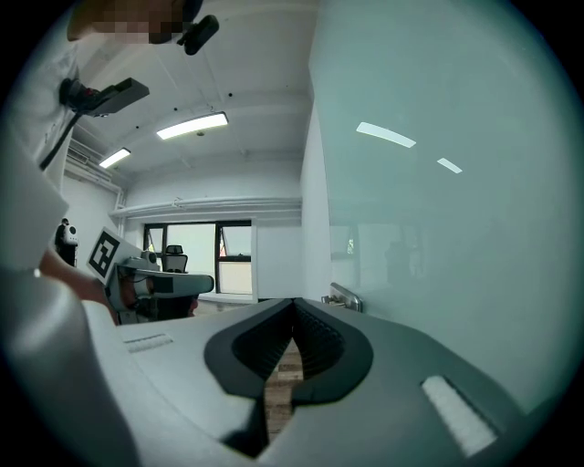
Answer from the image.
### Is it more than 10 centimeters from the camera to the handle at pixel (342, 295)? Reply YES or NO.
YES.

### How far off is pixel (258, 120) from the handle at pixel (342, 295) in centimeters?
Somewhere around 264 centimeters.

### How far back from the lens is pixel (380, 247) in centimeters?
Somewhere near 21 centimeters.

### Relative to the camera, is pixel (206, 213) farther off than pixel (258, 120)? Reply YES or NO.
YES.

### When you look at this photo, can you tell me which of the two, pixel (298, 124) or pixel (218, 186), is positioned farther away from the camera that took it?
Pixel (218, 186), it's more distant.

### How far are pixel (218, 186) and pixel (228, 193) from each other in centimeters?
roughly 30 centimeters

### Does the gap between the lens and pixel (228, 193) exceed 200 centimeters? Reply YES or NO.
YES.

### Compute the norm of the vector from pixel (298, 124) to pixel (225, 219). Report lengths in centimeters.
Approximately 228 centimeters.

